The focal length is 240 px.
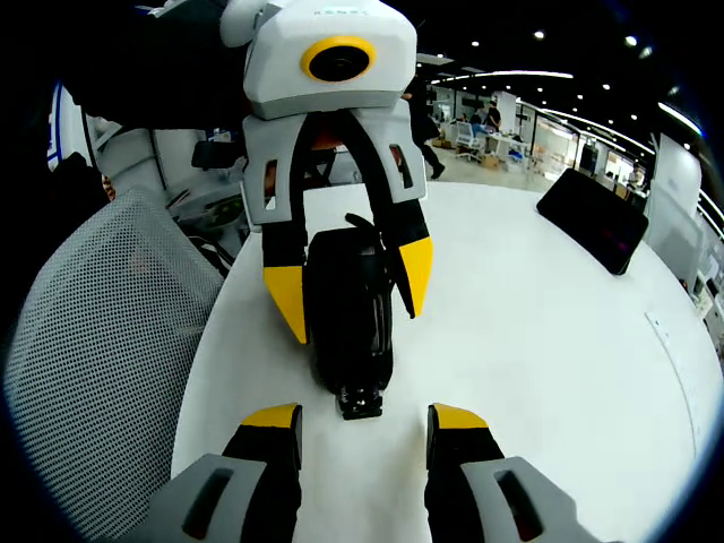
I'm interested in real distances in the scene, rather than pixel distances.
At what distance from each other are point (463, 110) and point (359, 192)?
5.400 metres

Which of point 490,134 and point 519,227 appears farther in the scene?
point 490,134

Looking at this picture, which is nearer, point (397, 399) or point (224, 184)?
point (397, 399)

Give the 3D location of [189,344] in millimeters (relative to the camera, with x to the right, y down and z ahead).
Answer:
(-176, 57, 193)

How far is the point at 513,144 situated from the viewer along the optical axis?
321.0 centimetres

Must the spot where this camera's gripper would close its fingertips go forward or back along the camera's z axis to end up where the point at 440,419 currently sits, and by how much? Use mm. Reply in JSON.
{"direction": "back", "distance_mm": 37}

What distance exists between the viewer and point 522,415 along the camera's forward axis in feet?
0.403

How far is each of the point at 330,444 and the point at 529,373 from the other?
0.505 feet

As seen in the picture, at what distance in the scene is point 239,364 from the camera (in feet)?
0.548

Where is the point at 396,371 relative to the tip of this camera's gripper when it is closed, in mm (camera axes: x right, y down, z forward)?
(20, -3, 35)

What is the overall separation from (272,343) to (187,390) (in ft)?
0.292

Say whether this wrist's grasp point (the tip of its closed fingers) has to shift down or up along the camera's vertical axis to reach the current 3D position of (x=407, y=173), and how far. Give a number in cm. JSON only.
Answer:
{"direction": "up", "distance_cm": 12.6}

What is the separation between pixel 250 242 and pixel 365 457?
0.304m

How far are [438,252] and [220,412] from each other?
0.866ft

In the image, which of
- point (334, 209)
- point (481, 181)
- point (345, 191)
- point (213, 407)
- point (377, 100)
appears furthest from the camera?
point (481, 181)

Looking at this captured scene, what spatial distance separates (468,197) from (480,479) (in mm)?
453

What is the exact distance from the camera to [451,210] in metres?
0.350

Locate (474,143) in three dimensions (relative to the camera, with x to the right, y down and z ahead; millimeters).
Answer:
(2025, -2639, 3433)

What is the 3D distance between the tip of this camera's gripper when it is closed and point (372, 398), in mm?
11

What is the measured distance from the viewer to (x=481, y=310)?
197mm

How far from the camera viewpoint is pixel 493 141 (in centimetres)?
318.7

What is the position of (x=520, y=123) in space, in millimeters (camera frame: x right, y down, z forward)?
(3378, -3521, 3379)

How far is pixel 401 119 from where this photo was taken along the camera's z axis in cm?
11.0

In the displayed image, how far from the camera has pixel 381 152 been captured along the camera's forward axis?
0.115 m

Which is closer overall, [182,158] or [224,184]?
[224,184]

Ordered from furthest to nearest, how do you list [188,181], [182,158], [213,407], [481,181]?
[481,181], [182,158], [188,181], [213,407]

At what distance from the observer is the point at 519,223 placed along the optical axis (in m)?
0.324
